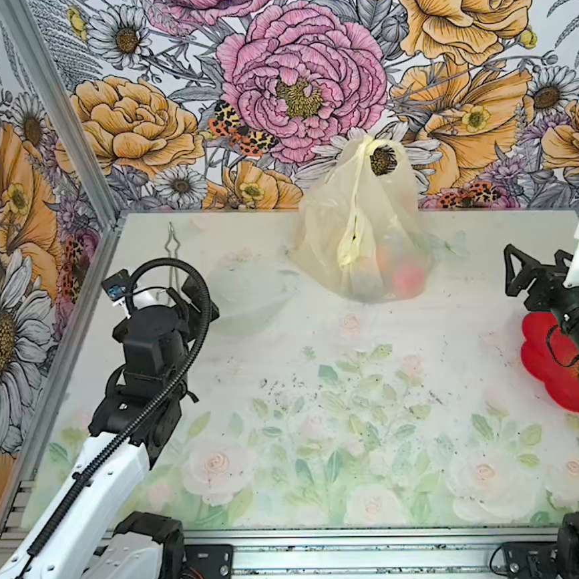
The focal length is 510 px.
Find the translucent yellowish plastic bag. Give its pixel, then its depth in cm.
(362, 232), 93.1 cm
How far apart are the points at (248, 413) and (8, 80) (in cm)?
72.8
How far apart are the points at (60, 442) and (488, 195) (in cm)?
105.3
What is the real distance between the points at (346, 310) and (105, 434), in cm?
59.0
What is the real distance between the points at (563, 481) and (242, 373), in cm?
58.9
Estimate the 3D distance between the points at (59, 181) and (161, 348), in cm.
65.5
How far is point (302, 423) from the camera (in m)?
0.907
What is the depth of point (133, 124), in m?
1.090
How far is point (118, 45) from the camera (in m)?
0.951
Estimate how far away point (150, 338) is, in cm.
57.5
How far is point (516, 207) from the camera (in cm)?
128.8
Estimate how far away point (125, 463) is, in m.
0.524
